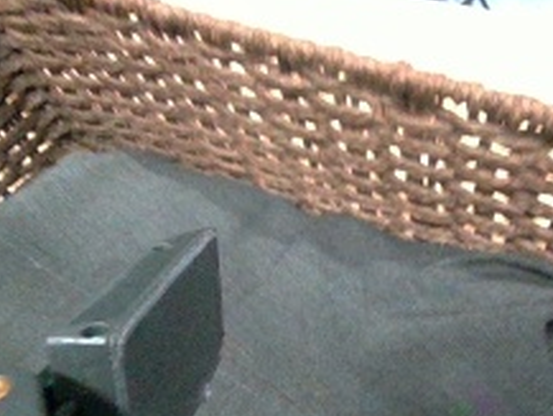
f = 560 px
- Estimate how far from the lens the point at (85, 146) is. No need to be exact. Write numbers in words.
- Thirty-five centimetres
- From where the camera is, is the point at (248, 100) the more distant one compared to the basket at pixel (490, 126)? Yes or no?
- Yes
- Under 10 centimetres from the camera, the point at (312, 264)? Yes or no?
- No
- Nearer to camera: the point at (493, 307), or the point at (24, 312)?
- The point at (493, 307)
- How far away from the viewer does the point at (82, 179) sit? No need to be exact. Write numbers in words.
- Twenty-three centimetres
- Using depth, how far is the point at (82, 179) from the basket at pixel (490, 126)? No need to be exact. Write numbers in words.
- Sixteen centimetres
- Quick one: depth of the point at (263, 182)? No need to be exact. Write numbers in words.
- Twenty-five centimetres
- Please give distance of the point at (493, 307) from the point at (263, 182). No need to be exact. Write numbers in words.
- Thirteen centimetres
